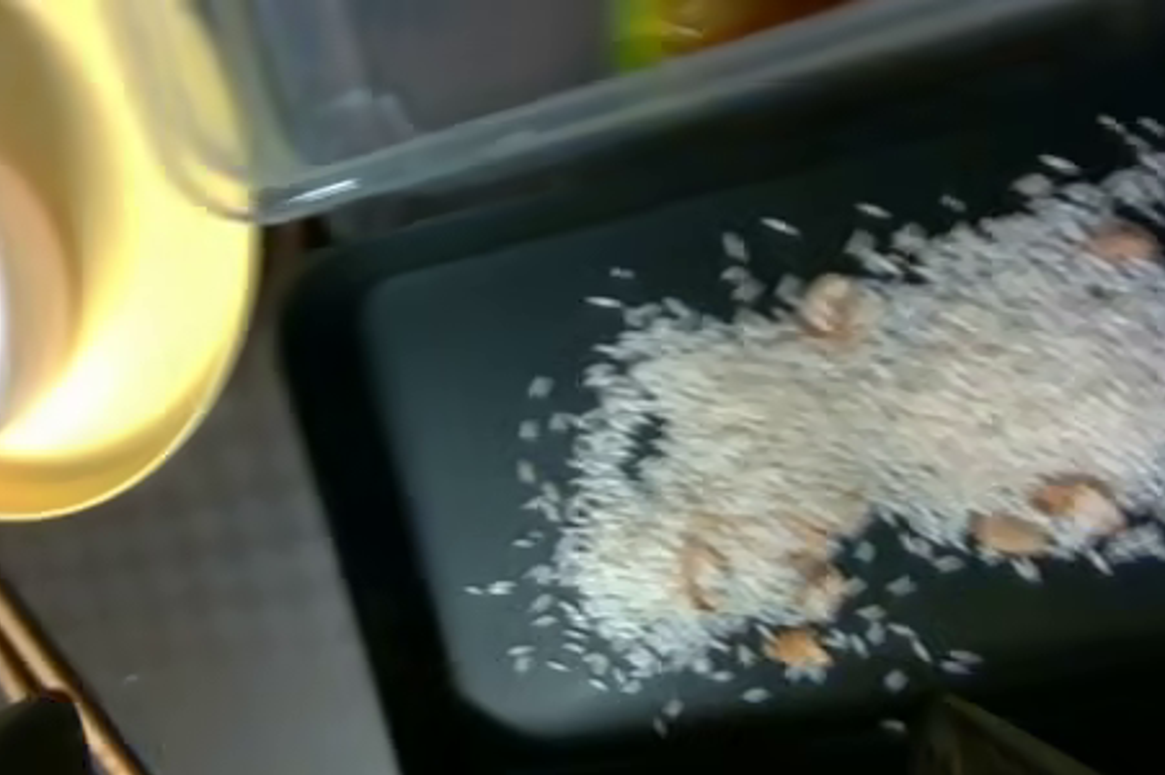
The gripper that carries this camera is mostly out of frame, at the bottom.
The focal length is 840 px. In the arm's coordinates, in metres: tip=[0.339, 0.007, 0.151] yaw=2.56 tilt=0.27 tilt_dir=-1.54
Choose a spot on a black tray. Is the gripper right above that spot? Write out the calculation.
Black tray: at (1148, 667)
Where the gripper would land: (575, 467)
Error right in the image: about 0.164 m
Error up in the image: about -0.053 m
Image right, in the arm's axes = (cos(yaw), sin(yaw)) = (cos(2.56), sin(2.56)) = (-0.836, 0.549)
Image up, in the arm's axes = (-sin(yaw), cos(yaw)) = (-0.549, -0.836)
Move = error right * image right + error up * image up = 0.164 * (-0.836, 0.549) + (-0.053) * (-0.549, -0.836) = (-0.108, 0.134) m
Goal = tip + move = (0.339, 0.007) + (-0.108, 0.134) = (0.231, 0.141) m
Distance to move = sqrt((-0.108)^2 + 0.134^2) = 0.172 m
Lined up (within 0.02 m)? 0.172 >= 0.02, so no
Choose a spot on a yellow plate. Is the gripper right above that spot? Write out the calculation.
Yellow plate: at (11, 65)
Where the gripper would land: (575, 467)
Error right in the image: about -0.170 m
Error up in the image: about 0.118 m
Image right, in the arm's axes = (cos(yaw), sin(yaw)) = (cos(2.56), sin(2.56)) = (-0.836, 0.549)
Image up, in the arm's axes = (-sin(yaw), cos(yaw)) = (-0.549, -0.836)
Move = error right * image right + error up * image up = -0.170 * (-0.836, 0.549) + 0.118 * (-0.549, -0.836) = (0.077, -0.192) m
Goal = tip + move = (0.339, 0.007) + (0.077, -0.192) = (0.416, -0.185) m
Distance to move = sqrt(0.077^2 + (-0.192)^2) = 0.207 m
Lined up (within 0.02 m)? 0.207 >= 0.02, so no
